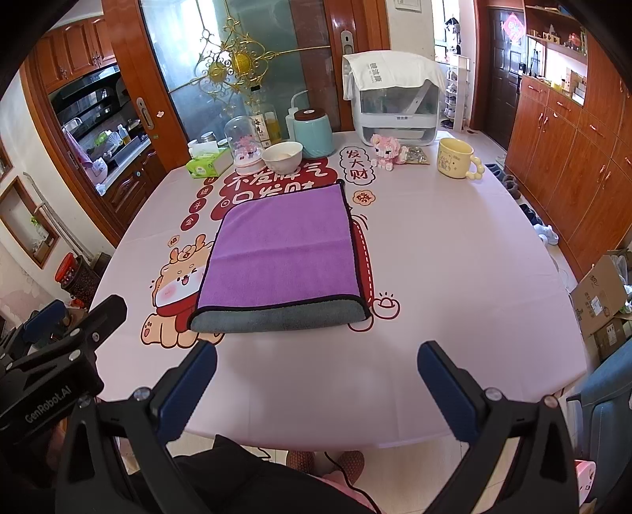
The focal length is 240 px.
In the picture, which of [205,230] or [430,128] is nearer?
[205,230]

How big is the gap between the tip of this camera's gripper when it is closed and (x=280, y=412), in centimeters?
22.4

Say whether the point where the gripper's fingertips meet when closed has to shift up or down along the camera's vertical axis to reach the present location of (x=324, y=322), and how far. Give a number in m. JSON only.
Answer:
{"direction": "down", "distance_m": 0.038}

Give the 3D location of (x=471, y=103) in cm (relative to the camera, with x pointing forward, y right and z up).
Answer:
(207.3, 199.6, 217.7)

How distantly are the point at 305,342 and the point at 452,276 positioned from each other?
0.872ft

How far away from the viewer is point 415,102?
52.0 cm

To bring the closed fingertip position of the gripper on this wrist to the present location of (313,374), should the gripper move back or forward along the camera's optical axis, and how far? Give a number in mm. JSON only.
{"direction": "forward", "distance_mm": 183}

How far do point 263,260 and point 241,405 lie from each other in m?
0.256

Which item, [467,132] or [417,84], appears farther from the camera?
[467,132]

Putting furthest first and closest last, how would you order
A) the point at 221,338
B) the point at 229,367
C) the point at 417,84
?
1. the point at 417,84
2. the point at 221,338
3. the point at 229,367

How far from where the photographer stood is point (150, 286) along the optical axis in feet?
1.487

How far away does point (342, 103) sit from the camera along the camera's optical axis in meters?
0.687

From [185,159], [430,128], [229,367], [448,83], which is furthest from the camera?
[448,83]

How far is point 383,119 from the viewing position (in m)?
0.566

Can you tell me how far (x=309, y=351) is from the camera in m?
0.332

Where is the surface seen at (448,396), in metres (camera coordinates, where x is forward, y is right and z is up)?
(0.077, 0.052, -0.050)

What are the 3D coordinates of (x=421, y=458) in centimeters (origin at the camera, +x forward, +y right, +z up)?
(70.8, 43.4, -77.3)

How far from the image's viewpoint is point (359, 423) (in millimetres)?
263

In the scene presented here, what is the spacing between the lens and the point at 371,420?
262mm

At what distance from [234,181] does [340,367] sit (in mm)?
587

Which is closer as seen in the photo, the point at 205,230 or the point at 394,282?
the point at 394,282

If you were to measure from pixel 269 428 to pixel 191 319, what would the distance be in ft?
0.718

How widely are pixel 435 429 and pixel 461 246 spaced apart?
0.322 metres

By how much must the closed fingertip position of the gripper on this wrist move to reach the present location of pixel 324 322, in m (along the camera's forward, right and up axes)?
(0.218, 0.010, -0.037)

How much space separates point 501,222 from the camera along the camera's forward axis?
0.418 meters

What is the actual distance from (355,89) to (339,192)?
0.311 m

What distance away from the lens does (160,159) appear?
831mm
